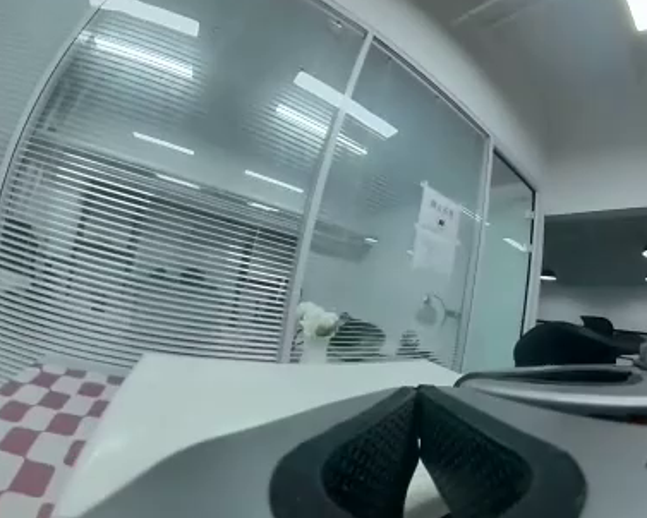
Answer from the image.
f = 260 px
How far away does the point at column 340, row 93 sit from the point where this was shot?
About 1.010 m.
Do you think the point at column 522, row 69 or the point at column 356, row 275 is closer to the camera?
the point at column 356, row 275
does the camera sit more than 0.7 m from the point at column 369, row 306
yes
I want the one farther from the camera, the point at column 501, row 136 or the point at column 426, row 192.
The point at column 501, row 136 is more distant.
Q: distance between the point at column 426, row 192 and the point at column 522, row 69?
Just about 1.899 m.
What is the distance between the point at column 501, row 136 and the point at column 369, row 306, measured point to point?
I'd say 1.605 m.
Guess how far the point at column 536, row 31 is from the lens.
Roughly 1.172 m from the viewpoint.
